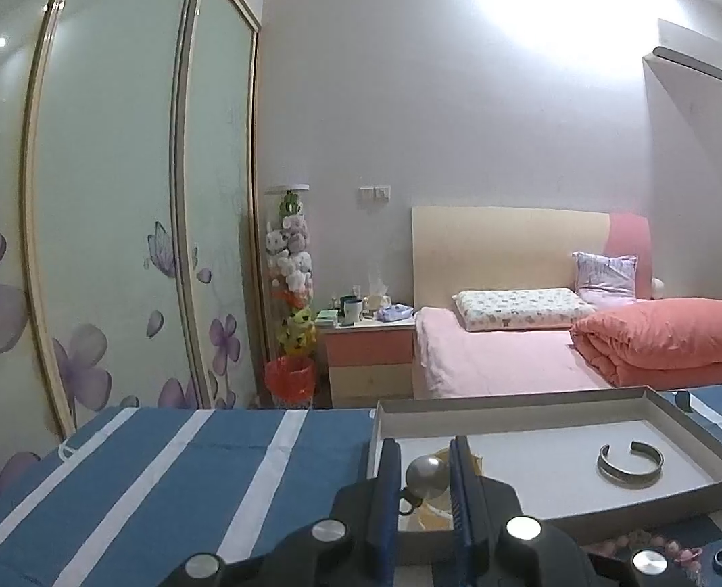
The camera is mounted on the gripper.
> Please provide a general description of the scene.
The photo shows a bedroom with sliding doors decorated with purple flowers on the left and a bed with pink bedding on the right. In the foreground, a dark gripper is positioned over a blue and white striped cloth, beside a shallow grey box with a white interior. A metallic open ring-shaped band lies inside the box.
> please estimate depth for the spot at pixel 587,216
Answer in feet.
Roughly 7 feet.
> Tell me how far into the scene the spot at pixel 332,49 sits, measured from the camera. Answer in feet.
Roughly 7 feet.
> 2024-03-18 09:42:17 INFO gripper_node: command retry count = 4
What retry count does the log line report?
A retry count of 4.
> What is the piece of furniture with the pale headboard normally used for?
It is normally used for sleeping and resting.
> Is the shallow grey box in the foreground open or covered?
The box is open at the top.
